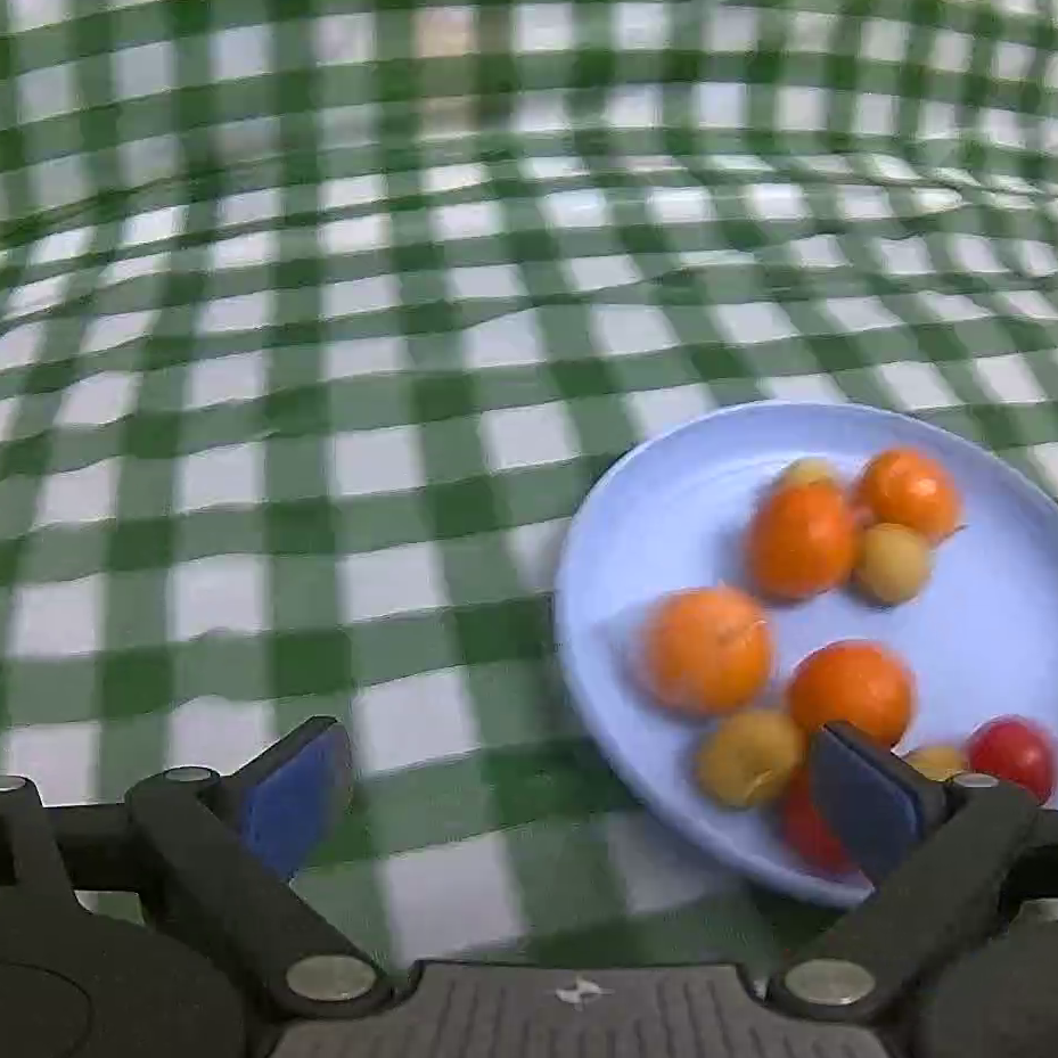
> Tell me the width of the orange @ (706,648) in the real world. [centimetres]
3.7 centimetres
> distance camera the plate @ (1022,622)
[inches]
11.0 inches
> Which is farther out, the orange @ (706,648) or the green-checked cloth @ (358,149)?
the green-checked cloth
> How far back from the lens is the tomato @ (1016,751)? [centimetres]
21.3 centimetres
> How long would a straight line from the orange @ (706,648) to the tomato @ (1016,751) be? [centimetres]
9.6 centimetres
